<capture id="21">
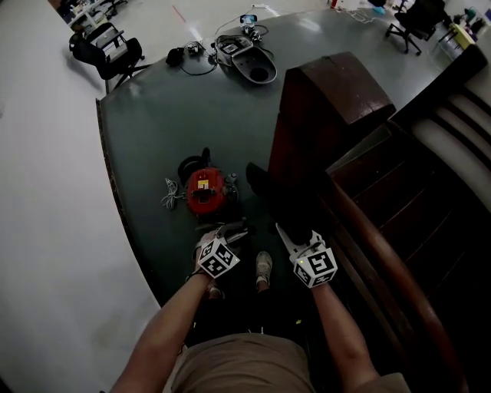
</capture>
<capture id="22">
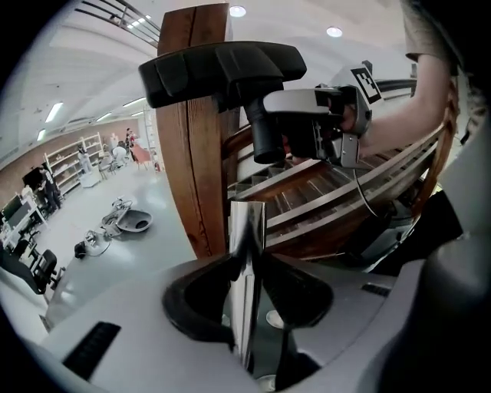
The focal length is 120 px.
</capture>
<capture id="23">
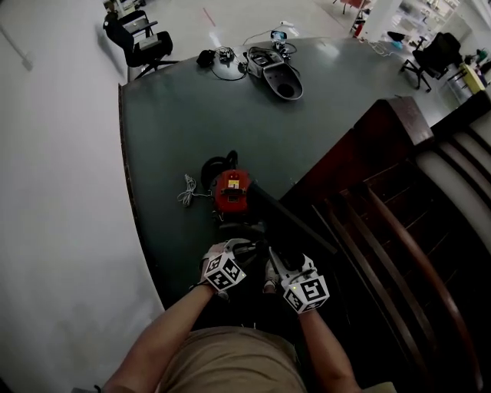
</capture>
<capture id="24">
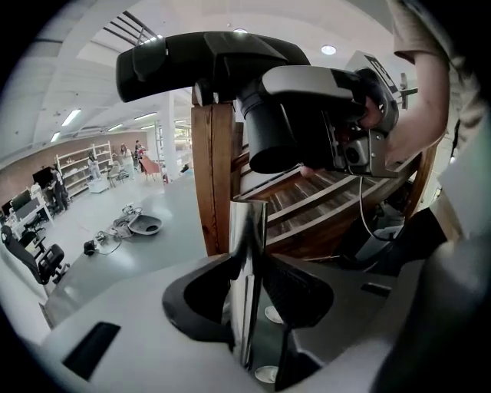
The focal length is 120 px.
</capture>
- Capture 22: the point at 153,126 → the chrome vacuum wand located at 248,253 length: 3457 mm.
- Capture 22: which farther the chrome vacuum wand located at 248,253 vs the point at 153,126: The point at 153,126.
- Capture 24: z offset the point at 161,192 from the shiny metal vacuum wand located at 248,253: 2446 mm.
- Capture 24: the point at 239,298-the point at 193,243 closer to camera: The point at 239,298.
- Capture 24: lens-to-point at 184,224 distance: 1497 mm.
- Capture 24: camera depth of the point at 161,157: 2981 mm.
